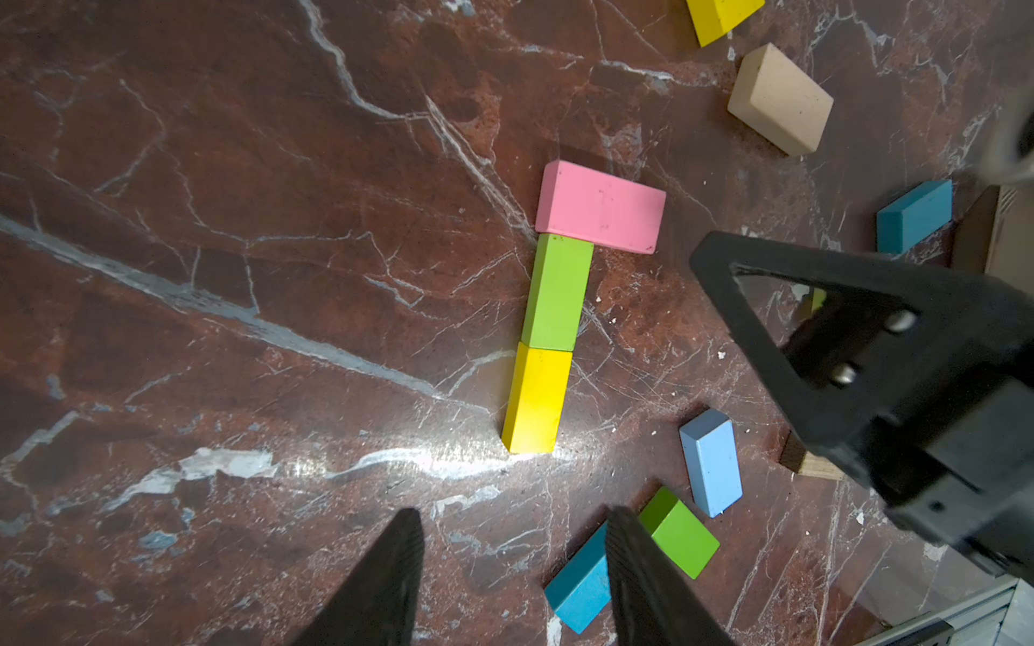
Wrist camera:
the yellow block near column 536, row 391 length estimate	4.9 cm
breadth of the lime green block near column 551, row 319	2.6 cm
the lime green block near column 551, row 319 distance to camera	17.0 cm
